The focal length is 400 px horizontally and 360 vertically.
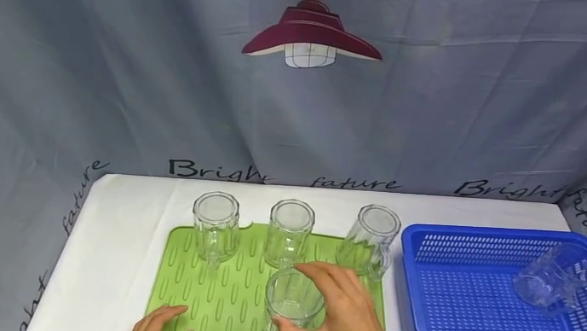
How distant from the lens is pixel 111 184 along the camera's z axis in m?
0.83

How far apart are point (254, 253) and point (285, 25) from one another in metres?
0.44

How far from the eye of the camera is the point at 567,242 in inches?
27.12

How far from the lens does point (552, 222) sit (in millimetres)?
888

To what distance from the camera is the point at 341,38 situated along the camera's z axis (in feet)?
1.86

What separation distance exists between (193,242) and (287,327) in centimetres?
34.0

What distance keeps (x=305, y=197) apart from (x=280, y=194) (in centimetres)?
5.9

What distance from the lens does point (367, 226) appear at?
663mm

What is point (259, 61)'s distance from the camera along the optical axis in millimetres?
580

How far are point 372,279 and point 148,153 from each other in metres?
0.50

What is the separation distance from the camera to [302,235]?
2.293 ft

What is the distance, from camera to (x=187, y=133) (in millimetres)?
738

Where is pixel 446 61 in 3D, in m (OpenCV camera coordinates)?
(0.219, -0.164, 0.582)

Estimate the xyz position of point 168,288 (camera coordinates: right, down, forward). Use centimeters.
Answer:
(-21.7, 23.7, 69.6)

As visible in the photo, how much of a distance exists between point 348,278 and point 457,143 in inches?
15.27

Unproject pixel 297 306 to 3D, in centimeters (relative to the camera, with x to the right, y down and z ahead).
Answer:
(0.7, 25.2, 64.0)

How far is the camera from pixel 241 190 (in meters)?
0.84

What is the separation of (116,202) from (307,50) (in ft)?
1.63
